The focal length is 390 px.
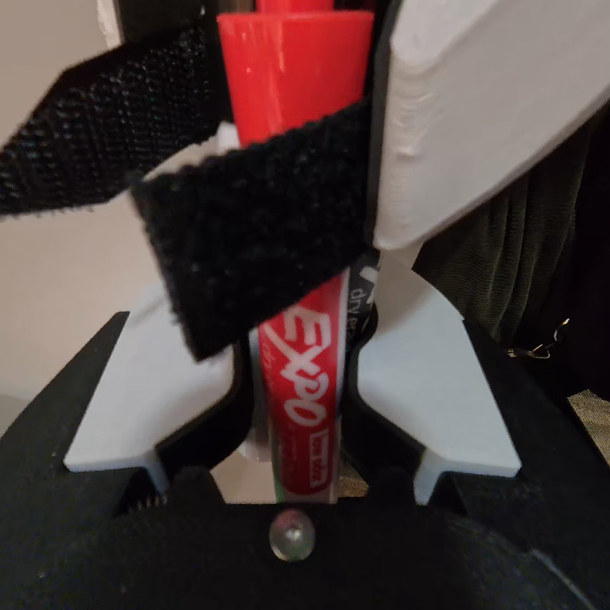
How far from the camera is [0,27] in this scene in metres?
0.129

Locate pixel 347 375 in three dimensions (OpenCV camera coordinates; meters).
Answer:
(0.008, 0.014, 0.079)

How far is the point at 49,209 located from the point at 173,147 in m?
0.020

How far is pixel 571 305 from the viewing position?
25.5cm

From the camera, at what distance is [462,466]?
0.214ft

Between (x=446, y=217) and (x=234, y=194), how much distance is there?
23mm

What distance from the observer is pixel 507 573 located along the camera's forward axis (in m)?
0.050

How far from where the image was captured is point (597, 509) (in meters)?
0.060

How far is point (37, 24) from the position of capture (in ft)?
0.423

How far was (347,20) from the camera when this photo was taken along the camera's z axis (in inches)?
1.57

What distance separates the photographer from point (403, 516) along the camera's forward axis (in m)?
0.055

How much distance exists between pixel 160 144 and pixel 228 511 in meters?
0.054

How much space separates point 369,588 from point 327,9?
6.8 centimetres

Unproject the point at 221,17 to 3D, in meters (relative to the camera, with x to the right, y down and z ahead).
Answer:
(-0.010, -0.034, 0.042)

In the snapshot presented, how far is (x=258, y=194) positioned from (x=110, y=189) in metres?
0.029

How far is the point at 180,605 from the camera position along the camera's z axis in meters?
0.047

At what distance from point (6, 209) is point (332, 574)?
2.42 inches

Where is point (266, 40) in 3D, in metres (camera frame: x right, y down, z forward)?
(-0.004, -0.029, 0.040)
